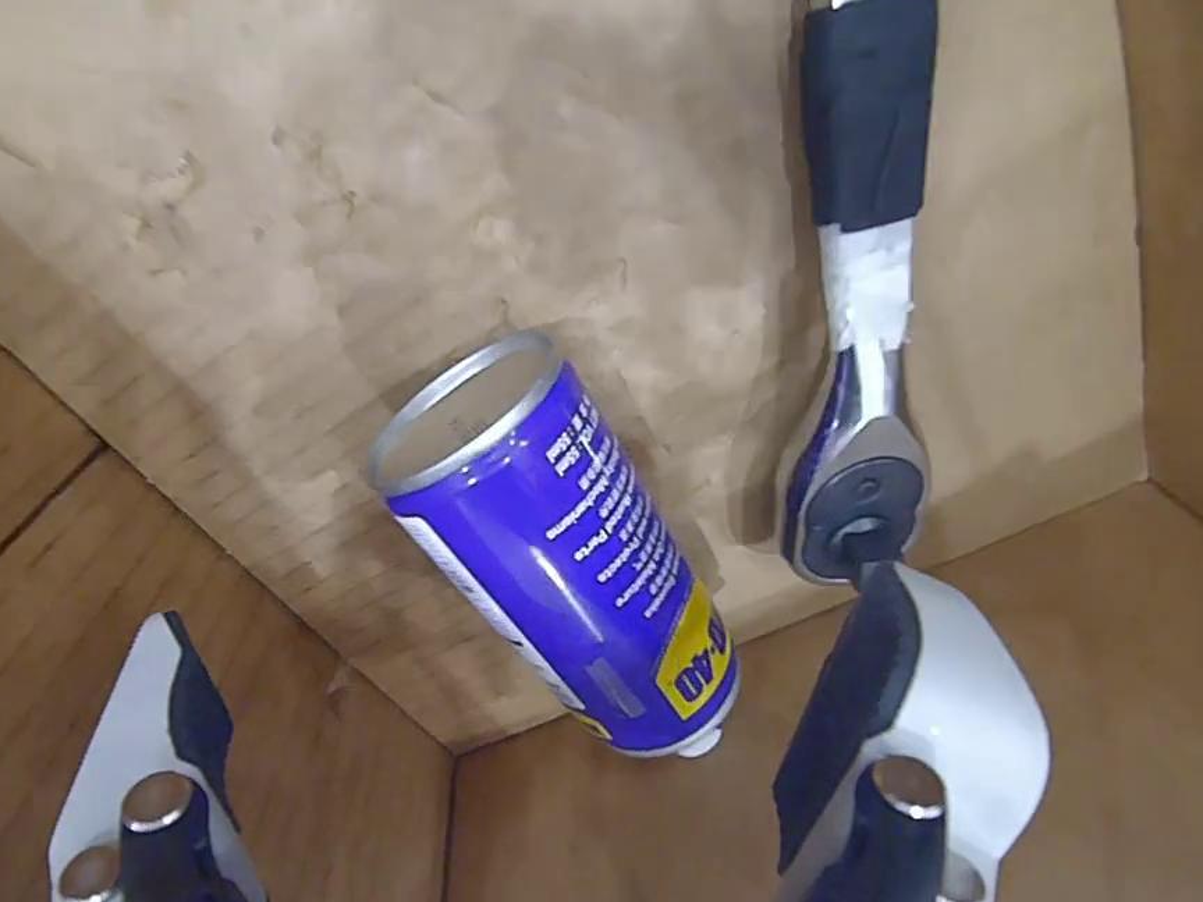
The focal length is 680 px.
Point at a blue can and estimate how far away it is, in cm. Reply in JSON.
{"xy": [503, 471], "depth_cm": 11.8}
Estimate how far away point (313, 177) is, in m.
0.124
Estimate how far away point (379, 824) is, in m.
0.189
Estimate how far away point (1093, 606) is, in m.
0.151
